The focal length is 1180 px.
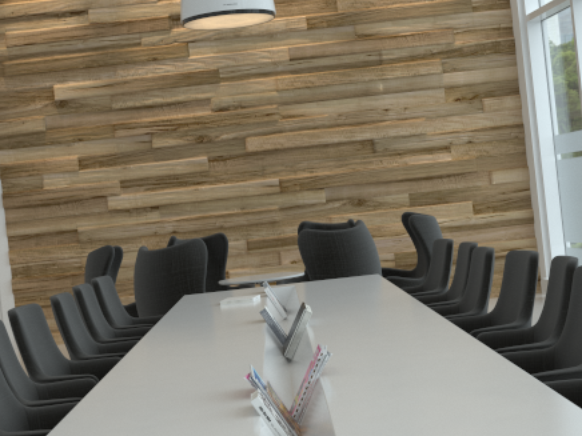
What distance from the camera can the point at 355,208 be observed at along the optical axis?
13831 mm

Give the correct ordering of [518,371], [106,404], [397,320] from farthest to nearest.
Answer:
[397,320] → [106,404] → [518,371]

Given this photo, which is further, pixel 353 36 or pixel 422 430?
pixel 353 36

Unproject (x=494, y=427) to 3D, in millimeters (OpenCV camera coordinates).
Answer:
(514, 528, 2978)

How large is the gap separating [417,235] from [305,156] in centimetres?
343

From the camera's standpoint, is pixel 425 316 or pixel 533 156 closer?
pixel 425 316

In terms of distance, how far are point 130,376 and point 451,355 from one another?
1.30 metres

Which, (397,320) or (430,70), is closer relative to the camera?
(397,320)

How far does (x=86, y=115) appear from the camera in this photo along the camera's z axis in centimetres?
1389

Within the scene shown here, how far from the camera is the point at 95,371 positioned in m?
6.43

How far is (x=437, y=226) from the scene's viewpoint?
10.9m

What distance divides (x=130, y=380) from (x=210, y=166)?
935 cm

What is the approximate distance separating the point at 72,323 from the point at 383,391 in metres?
3.61

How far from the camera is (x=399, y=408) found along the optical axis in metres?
3.38

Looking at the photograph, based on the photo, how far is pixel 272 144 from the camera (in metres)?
13.8

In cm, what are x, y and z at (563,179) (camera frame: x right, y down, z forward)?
(307, -44, 1324)

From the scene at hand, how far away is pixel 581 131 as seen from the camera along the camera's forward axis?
12521 millimetres

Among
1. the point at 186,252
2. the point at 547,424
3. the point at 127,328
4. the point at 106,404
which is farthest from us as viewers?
the point at 186,252

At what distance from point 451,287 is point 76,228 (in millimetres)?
6891

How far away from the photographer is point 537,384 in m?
3.52

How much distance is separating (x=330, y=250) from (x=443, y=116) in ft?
15.5

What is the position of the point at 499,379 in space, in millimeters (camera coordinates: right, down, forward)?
(653, 505, 3688)

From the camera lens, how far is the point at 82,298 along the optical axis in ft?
24.7
